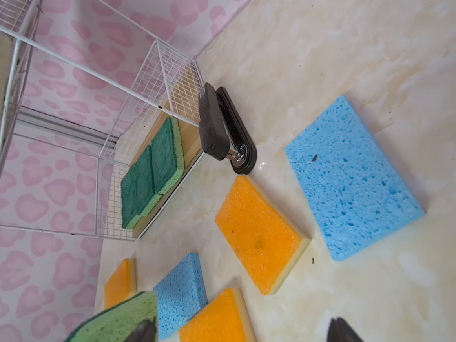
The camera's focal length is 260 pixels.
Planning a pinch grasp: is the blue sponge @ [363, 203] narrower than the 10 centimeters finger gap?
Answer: Yes
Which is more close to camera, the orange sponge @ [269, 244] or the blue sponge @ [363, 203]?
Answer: The blue sponge
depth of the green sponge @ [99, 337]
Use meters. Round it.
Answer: 0.23 meters
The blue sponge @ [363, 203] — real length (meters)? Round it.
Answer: 0.12 meters
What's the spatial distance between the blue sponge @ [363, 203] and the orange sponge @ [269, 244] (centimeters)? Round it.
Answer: 10 centimeters
